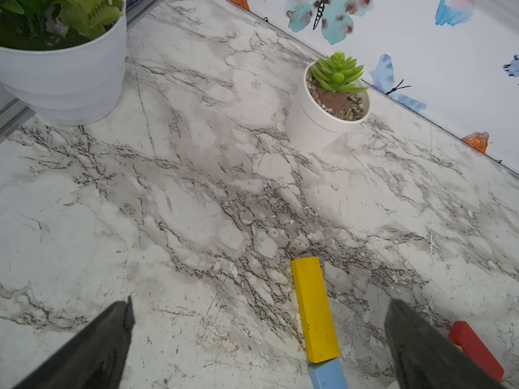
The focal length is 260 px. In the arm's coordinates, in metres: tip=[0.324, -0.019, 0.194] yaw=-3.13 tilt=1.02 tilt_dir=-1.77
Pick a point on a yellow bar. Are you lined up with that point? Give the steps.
Yellow bar: pixel (320, 338)
Going straight down, the gripper lands at: (191, 317)
Error right in the picture ≈ 0.127 m
Error up in the picture ≈ -0.016 m
Picture right, in the arm's axes = (cos(yaw), sin(yaw)) = (cos(-3.13), sin(-3.13)) = (-1.000, -0.012)
Picture up, in the arm's axes = (-sin(yaw), cos(yaw)) = (0.012, -1.000)
Move = error right · picture right + error up · picture up = 0.127 · (-1.000, -0.012) + (-0.016) · (0.012, -1.000) = (-0.127, 0.014) m
New position = tip + move = (0.324, -0.019) + (-0.127, 0.014) = (0.197, -0.005) m
Length of the move = √((-0.127)² + 0.014²) = 0.128 m
Lined up (within 0.02 m)? 0.128 ≥ 0.02, so no
